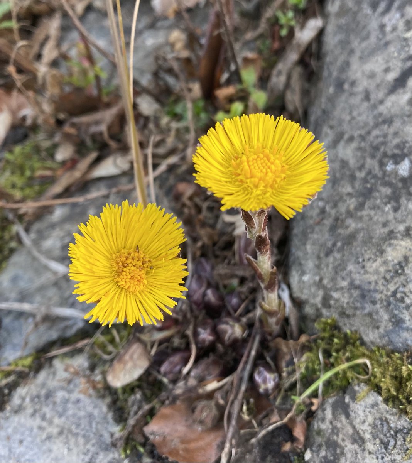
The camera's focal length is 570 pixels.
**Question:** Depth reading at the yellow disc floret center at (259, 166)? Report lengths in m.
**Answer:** 0.126 m

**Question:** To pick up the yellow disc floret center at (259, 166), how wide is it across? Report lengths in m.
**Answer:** 0.012 m

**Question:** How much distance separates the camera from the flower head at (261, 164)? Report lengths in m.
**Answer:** 0.126 m

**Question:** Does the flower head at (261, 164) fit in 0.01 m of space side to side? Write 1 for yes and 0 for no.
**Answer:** 0

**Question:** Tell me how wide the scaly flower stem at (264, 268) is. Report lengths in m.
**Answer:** 0.005 m

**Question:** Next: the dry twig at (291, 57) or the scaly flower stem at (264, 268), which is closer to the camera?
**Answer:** The scaly flower stem

